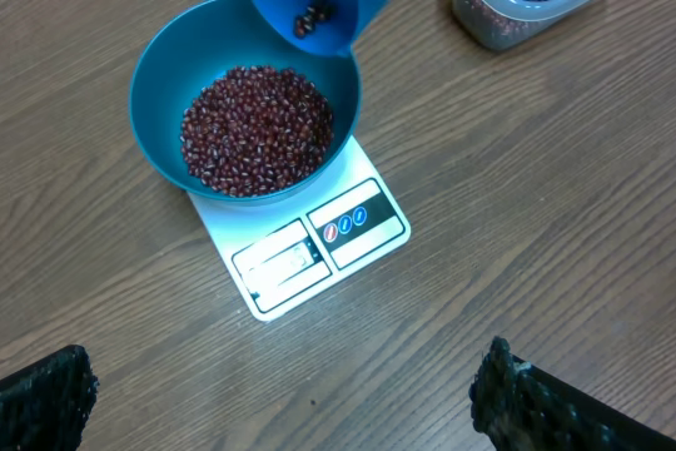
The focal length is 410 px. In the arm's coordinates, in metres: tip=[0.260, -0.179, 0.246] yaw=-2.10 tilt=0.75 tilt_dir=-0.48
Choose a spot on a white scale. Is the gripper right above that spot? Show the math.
White scale: pixel (294, 243)
Spot straight below the gripper: (303, 355)
Error right in the picture ≈ -0.007 m
Error up in the picture ≈ 0.090 m
Picture right, in the arm's axes = (cos(yaw), sin(yaw)) = (cos(-2.10), sin(-2.10)) = (-0.505, -0.863)
Picture up, in the arm's axes = (-sin(yaw), cos(yaw)) = (0.863, -0.505)
Move = error right * picture right + error up * picture up = -0.007 * (-0.505, -0.863) + 0.090 * (0.863, -0.505) = (0.081, -0.039) m
Target = tip + move = (0.260, -0.179) + (0.081, -0.039) = (0.341, -0.218) m
Length of the move = sqrt(0.081^2 + (-0.039)^2) = 0.090 m
Lined up (within 0.02 m)? 0.090 >= 0.02, so no
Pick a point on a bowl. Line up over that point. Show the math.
Bowl: pixel (219, 36)
Spot straight below the gripper: (303, 355)
Error right in the picture ≈ -0.068 m
Error up in the picture ≈ 0.251 m
Picture right, in the arm's axes = (cos(yaw), sin(yaw)) = (cos(-2.10), sin(-2.10)) = (-0.505, -0.863)
Picture up, in the arm's axes = (-sin(yaw), cos(yaw)) = (0.863, -0.505)
Move = error right * picture right + error up * picture up = -0.068 * (-0.505, -0.863) + 0.251 * (0.863, -0.505) = (0.251, -0.068) m
Target = tip + move = (0.260, -0.179) + (0.251, -0.068) = (0.511, -0.247) m
Length of the move = sqrt(0.251^2 + (-0.068)^2) = 0.260 m
Already lined up (within 0.02 m)? 0.260 >= 0.02, so no
